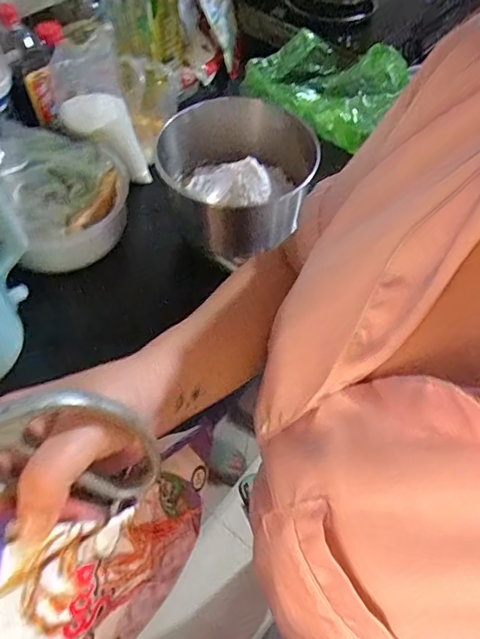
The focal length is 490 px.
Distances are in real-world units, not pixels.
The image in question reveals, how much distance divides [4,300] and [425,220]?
0.56 m

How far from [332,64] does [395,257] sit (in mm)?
823

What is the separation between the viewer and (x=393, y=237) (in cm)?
26.1

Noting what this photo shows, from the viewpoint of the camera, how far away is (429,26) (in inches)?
41.42

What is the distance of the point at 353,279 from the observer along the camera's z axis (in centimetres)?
28.0

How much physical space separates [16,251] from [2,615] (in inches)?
19.44

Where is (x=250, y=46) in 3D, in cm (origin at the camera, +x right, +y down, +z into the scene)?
(2.1, -57.2, 103.2)

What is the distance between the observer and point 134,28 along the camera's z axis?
76.7 centimetres

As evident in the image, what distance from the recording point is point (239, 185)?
0.68 meters

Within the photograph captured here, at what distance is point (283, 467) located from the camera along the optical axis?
0.947ft

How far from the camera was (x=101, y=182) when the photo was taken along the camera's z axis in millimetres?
723

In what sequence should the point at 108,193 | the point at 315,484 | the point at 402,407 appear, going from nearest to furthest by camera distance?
the point at 402,407, the point at 315,484, the point at 108,193

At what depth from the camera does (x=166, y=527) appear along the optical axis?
0.34 m

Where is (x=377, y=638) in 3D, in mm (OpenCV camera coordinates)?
(63, 146, 226)

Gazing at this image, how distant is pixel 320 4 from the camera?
0.93 m

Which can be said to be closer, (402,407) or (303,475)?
(402,407)

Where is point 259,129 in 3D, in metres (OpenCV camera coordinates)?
(0.029, -0.286, 0.744)

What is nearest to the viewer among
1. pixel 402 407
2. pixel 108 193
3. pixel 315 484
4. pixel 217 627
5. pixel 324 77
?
pixel 402 407

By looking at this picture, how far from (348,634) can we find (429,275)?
0.588ft

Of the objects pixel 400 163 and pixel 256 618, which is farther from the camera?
pixel 256 618

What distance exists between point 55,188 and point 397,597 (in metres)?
0.63

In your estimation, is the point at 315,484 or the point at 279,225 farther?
the point at 279,225

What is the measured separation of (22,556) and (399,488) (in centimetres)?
16.6
